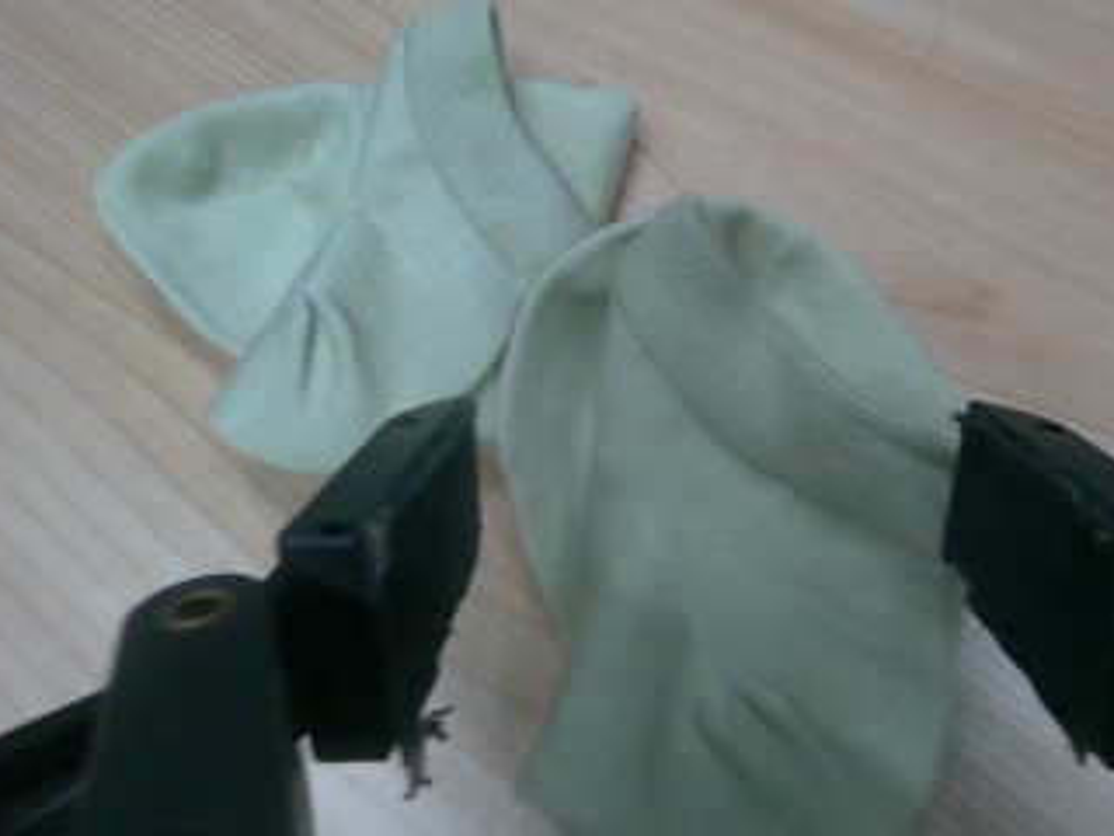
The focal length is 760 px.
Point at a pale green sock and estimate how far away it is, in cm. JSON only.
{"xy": [339, 217], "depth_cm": 14.6}
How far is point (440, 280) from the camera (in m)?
0.138
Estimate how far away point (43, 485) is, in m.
0.138
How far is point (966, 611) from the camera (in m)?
0.102
